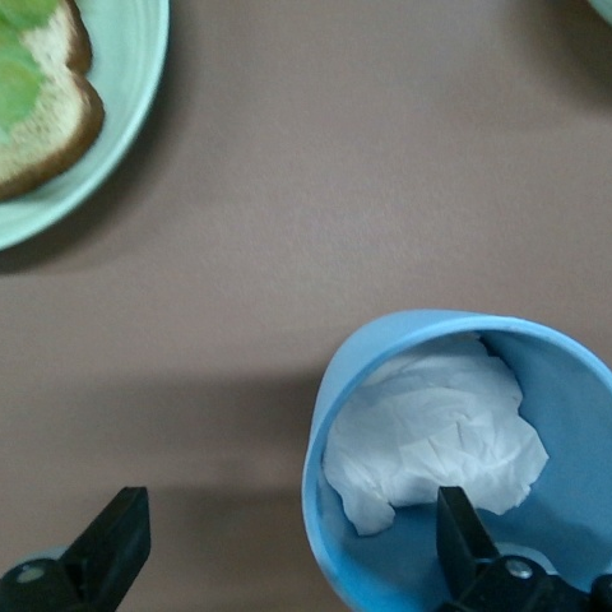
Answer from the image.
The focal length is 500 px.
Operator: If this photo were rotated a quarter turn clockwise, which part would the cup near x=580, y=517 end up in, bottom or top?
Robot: bottom
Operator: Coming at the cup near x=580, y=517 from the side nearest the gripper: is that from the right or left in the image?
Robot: left
